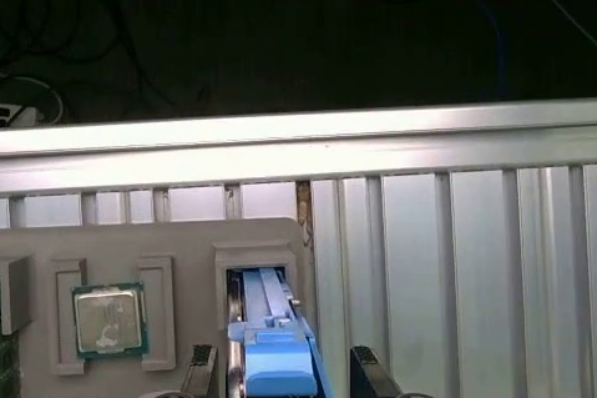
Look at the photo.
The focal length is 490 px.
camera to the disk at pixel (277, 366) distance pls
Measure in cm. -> Roughly 12.2 centimeters.
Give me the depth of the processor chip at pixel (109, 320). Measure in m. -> Looks like 0.252 meters.
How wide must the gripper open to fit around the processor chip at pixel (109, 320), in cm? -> I'd put it at 3.6 centimeters.
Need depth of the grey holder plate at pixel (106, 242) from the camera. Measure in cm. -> The depth is 26.5 centimeters.
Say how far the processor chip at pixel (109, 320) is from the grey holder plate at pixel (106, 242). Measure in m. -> Approximately 0.040 meters.
